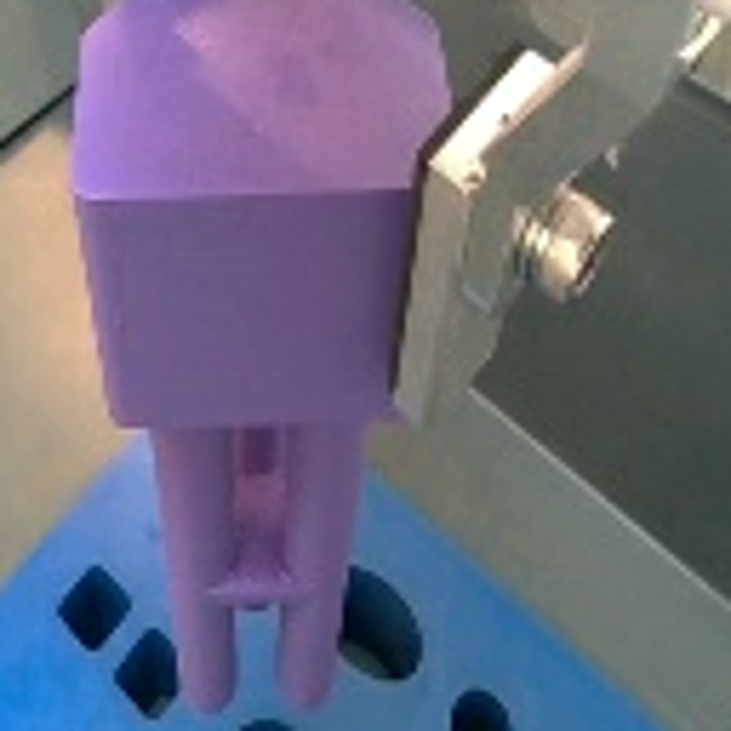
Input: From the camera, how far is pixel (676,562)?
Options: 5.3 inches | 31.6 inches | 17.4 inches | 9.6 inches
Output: 17.4 inches
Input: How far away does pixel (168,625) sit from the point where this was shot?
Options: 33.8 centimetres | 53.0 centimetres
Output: 33.8 centimetres
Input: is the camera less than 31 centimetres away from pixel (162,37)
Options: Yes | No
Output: Yes
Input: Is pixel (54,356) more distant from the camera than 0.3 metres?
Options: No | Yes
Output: Yes
